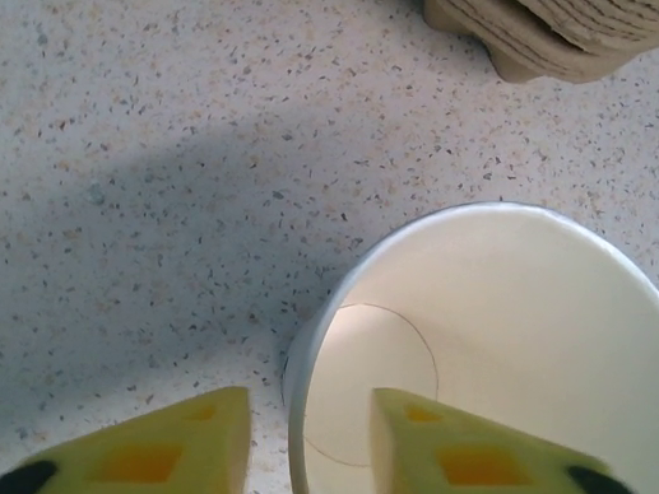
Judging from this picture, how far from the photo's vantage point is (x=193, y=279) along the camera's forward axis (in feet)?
0.64

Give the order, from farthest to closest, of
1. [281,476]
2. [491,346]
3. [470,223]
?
1. [281,476]
2. [491,346]
3. [470,223]

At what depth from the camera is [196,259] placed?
0.640 ft

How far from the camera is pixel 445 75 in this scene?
9.25 inches

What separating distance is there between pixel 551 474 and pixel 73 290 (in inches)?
6.82

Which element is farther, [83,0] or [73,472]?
[83,0]

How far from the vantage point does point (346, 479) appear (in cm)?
18.6

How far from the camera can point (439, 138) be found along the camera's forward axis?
0.749 feet

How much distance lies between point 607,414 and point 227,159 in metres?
0.16

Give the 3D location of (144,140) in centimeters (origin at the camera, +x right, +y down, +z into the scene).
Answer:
(-7.6, -4.4, 19.9)

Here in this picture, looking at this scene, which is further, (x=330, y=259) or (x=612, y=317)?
(x=330, y=259)

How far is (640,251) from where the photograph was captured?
24.0 cm

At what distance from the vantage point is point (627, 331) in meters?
0.12

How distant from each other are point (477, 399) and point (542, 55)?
0.13 meters

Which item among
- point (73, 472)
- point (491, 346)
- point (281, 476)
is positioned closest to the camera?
point (73, 472)

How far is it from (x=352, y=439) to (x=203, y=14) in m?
0.19

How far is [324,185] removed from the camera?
0.21 m

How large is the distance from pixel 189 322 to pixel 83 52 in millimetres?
122

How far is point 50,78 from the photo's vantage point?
0.639ft

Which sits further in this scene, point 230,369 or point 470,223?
point 230,369

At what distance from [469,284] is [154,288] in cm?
11.7

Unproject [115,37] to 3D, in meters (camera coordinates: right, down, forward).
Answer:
(-0.092, -0.090, 0.204)

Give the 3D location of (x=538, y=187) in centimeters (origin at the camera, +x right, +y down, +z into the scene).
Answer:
(9.7, -2.8, 23.5)
